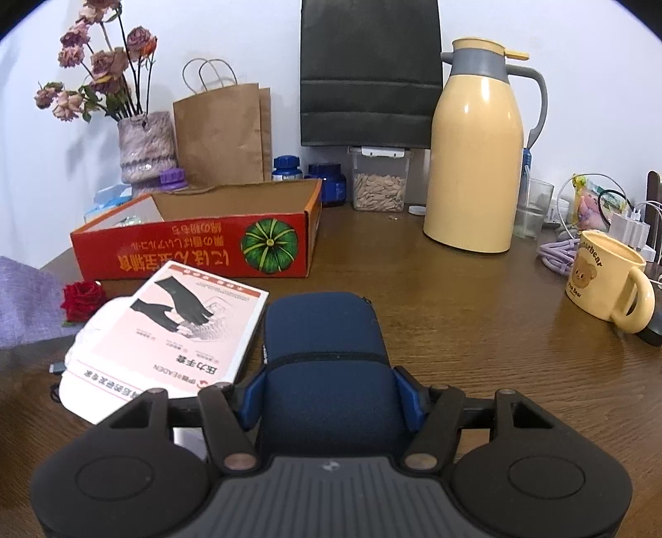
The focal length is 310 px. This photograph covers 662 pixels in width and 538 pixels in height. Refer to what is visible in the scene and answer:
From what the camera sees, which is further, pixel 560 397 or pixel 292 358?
pixel 560 397

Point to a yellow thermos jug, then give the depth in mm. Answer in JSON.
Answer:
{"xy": [472, 166], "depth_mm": 334}

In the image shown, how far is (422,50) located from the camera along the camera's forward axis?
0.382 meters

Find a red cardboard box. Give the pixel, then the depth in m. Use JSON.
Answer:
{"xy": [199, 248], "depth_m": 0.297}

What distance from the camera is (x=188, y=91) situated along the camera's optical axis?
520 millimetres

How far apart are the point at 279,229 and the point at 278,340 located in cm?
17.4

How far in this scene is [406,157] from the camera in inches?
19.64

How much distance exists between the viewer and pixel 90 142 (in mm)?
560

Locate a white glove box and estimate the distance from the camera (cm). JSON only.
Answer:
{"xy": [174, 331], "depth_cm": 17.7}

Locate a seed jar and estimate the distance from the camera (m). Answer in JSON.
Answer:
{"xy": [379, 186], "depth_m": 0.530}

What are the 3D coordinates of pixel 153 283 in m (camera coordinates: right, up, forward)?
(-0.134, 0.011, 0.202)

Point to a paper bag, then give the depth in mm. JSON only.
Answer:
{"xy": [224, 133], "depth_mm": 508}

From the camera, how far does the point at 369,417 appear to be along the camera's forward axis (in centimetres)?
10.7

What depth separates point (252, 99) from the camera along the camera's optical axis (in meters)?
0.488

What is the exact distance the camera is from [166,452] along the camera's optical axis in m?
0.053

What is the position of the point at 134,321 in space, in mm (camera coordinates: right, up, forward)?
(-128, -15, 169)

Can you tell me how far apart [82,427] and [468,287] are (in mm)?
365

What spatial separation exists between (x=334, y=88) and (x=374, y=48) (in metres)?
0.108

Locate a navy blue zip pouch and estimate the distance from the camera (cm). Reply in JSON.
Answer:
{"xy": [323, 327], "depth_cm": 14.3}

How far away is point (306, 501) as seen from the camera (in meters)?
0.045

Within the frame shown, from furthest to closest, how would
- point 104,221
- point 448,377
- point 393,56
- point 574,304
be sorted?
point 393,56 > point 104,221 > point 574,304 > point 448,377

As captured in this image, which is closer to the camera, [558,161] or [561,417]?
[561,417]

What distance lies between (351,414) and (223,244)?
0.241m
